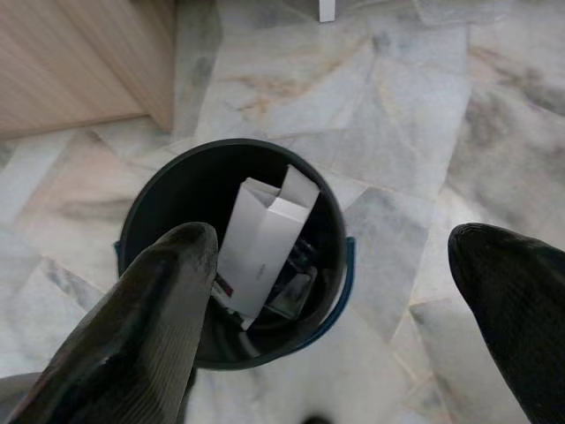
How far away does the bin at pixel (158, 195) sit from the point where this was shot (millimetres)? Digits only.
477

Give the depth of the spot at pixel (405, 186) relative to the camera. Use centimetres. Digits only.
73.0

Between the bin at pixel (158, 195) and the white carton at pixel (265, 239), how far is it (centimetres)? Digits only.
16.2

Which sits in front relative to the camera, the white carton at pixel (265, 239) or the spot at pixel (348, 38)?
white carton at pixel (265, 239)

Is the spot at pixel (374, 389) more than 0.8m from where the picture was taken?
nope

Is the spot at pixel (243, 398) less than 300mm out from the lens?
nope

